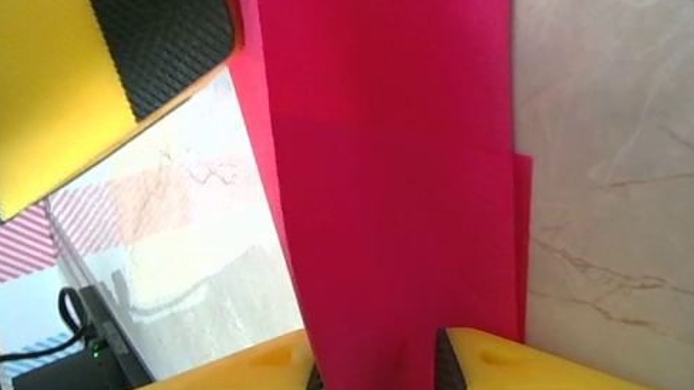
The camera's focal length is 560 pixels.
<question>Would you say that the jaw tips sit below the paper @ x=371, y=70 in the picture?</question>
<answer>Yes.</answer>
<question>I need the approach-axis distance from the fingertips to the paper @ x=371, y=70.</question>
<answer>Approx. 8 mm.</answer>
